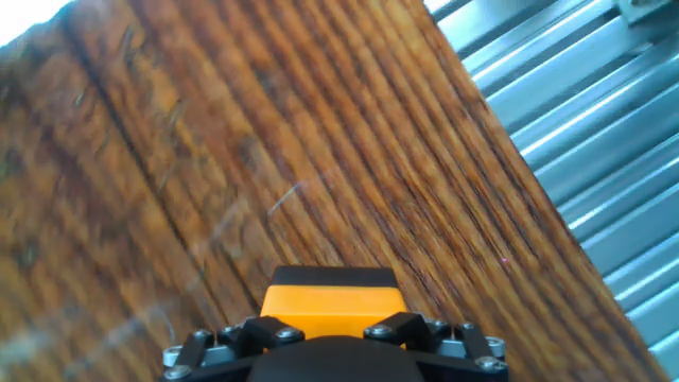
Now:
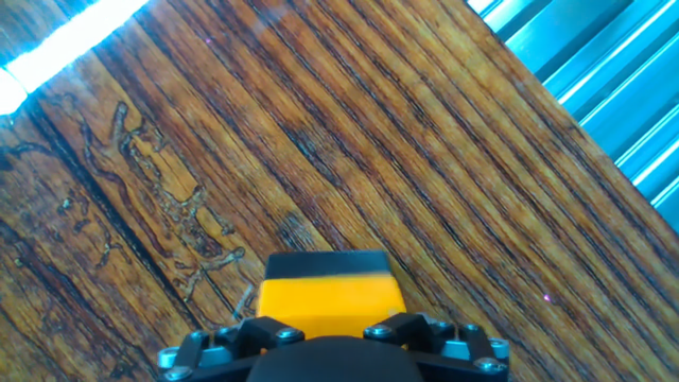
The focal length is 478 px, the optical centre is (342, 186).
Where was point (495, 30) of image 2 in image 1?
[432, 11]
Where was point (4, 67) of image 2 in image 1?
out of view
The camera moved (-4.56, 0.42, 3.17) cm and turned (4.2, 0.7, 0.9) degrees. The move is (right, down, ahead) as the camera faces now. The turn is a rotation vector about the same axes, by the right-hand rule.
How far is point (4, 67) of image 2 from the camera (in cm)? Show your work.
Same point in image 1: out of view, so can't triangulate
Depth ≈ 32.2 cm
